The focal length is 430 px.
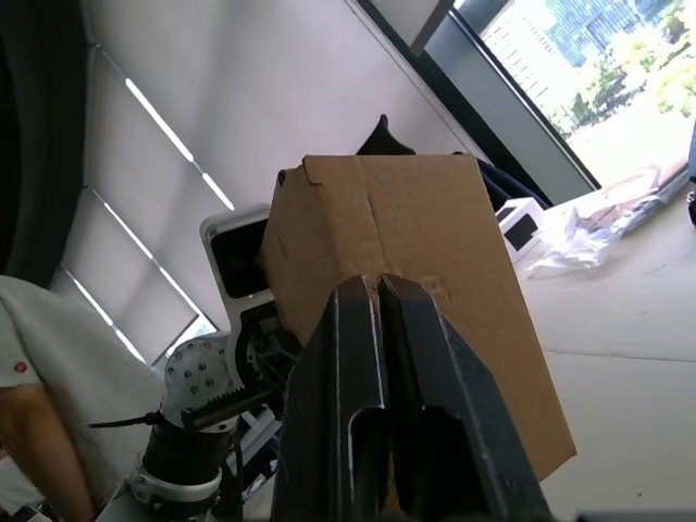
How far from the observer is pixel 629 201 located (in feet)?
1.739

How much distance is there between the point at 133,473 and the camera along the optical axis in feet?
0.987

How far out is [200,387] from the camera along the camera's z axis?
0.908 feet

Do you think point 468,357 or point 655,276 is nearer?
point 468,357

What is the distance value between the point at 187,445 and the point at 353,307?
0.883ft

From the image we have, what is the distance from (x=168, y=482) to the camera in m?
0.294

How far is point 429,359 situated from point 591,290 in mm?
474

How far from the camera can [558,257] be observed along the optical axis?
598 millimetres

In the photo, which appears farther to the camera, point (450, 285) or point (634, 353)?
point (634, 353)

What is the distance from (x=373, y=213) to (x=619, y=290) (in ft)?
1.333

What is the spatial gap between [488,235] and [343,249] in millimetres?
53

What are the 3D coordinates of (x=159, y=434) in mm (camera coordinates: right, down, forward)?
(-136, 120, 293)

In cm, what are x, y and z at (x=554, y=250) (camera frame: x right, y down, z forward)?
(29.9, -1.9, 62.5)

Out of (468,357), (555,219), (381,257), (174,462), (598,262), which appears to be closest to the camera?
(468,357)

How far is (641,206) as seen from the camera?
0.518m

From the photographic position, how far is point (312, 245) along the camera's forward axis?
0.416 feet

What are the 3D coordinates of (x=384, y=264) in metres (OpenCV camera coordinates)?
(0.009, 0.000, 0.116)

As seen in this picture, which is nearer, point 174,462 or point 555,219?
point 174,462

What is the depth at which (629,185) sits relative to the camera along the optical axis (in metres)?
0.552

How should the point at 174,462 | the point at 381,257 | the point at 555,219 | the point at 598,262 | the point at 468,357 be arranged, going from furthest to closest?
the point at 555,219 → the point at 598,262 → the point at 174,462 → the point at 381,257 → the point at 468,357

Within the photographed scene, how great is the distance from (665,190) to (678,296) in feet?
0.774

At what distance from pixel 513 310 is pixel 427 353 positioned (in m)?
0.077

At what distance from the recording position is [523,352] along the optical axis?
131mm
